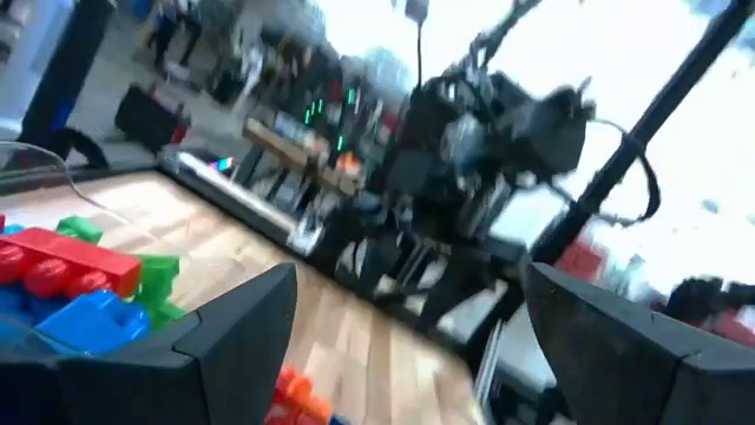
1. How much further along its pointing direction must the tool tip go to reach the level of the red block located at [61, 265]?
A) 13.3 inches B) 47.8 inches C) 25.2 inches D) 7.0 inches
D
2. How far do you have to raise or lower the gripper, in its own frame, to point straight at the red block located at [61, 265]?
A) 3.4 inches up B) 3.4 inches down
B
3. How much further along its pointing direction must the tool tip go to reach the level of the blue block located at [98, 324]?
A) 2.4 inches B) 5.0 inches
B
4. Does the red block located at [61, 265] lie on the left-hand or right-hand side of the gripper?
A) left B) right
A
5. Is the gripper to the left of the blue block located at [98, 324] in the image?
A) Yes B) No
B
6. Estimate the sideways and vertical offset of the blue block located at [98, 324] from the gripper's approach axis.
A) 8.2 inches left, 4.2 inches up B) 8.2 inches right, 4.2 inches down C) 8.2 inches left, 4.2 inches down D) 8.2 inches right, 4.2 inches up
C
